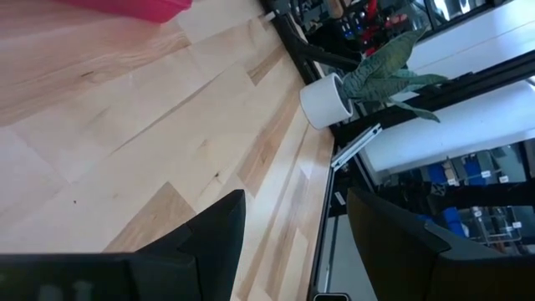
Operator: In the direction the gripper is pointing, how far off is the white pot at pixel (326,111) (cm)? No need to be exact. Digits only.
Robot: 43
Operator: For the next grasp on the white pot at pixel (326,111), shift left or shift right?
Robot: right
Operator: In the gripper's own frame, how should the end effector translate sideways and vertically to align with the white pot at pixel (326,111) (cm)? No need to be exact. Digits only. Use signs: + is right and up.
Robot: [10, -5]
